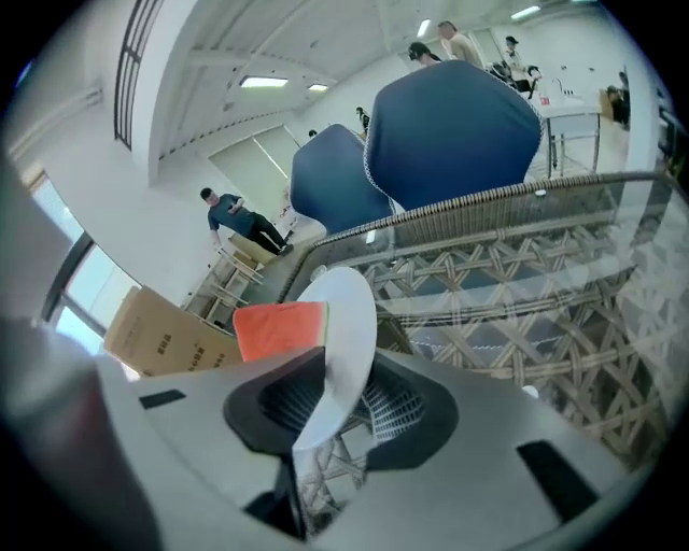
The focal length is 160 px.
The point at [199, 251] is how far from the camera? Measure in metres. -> 2.14
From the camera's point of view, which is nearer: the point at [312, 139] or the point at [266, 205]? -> point at [312, 139]
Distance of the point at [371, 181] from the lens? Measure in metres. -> 0.39
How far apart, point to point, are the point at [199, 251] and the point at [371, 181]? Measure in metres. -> 3.00
